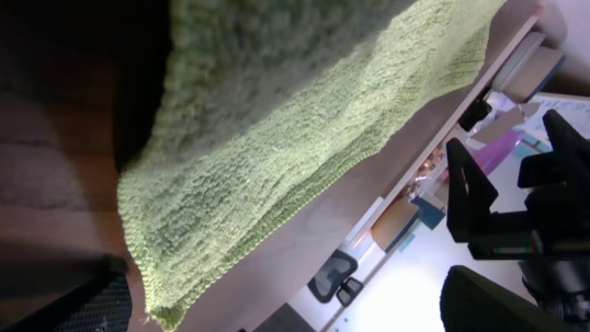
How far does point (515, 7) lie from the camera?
419 mm

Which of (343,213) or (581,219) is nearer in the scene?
(581,219)

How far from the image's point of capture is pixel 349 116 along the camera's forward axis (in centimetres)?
15.2

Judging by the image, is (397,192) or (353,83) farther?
(397,192)

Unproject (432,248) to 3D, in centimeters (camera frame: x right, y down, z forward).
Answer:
(127.6, 76.3, 337.9)

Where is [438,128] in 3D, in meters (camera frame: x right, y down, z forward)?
(0.287, -0.076, 0.728)

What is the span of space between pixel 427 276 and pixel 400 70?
3.535 meters

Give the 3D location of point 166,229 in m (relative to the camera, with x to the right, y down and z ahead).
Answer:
(-0.031, 0.015, 0.085)

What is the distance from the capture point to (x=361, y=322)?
3.365 m

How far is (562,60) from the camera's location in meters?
0.920

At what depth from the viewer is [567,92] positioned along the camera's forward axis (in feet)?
3.637

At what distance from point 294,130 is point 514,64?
3.456ft

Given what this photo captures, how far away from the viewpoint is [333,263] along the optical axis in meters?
3.442

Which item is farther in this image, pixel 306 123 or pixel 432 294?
pixel 432 294

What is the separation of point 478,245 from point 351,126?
202mm

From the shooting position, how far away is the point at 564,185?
11.87 inches

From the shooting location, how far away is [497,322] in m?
0.069

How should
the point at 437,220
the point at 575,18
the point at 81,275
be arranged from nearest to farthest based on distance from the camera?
1. the point at 81,275
2. the point at 575,18
3. the point at 437,220

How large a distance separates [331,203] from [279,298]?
0.263 meters

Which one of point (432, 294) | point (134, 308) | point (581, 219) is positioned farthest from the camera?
point (432, 294)

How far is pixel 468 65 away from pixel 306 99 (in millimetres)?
209

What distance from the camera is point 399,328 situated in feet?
10.803

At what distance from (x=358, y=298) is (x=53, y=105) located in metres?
3.643
